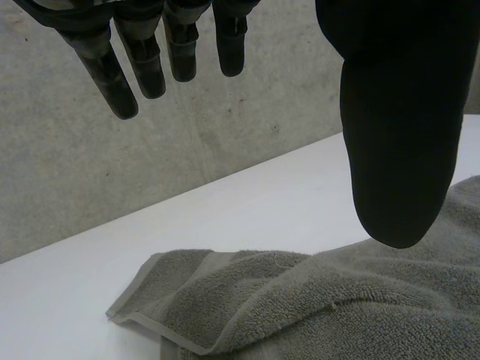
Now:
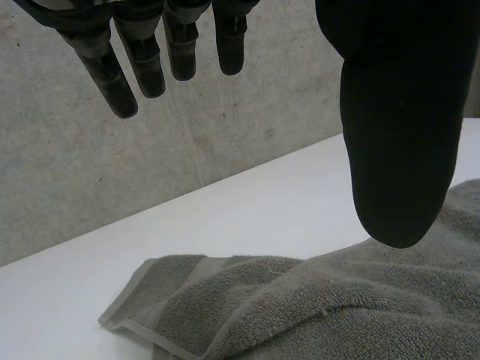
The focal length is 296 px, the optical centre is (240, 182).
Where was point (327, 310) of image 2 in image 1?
[336, 303]
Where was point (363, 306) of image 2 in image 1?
[372, 300]
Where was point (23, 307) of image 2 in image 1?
[32, 299]
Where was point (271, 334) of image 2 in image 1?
[279, 327]
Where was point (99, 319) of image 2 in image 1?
[106, 313]
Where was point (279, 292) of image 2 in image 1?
[287, 286]
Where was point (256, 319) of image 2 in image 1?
[265, 311]
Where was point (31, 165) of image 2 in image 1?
[39, 160]
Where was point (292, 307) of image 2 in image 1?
[301, 300]
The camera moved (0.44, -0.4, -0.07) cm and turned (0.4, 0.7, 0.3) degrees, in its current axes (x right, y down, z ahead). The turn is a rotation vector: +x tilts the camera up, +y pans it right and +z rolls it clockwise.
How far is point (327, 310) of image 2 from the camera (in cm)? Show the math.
Same point in image 1: (336, 303)
Lens distortion: small
With the camera's turn undone = (336, 303) rotated by (-0.4, -0.7, -0.3) degrees = (333, 304)
Parallax in x = 333 - 327 = 6 px, too small to triangulate
Depth: about 23.6 cm
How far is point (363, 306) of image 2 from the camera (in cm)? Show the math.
Same point in image 1: (372, 300)
Lens distortion: small
With the camera's turn undone = (372, 300) rotated by (-0.4, -0.7, -0.3) degrees = (369, 301)
Parallax in x = 369 - 363 = 6 px, too small to triangulate
Depth: about 23.2 cm
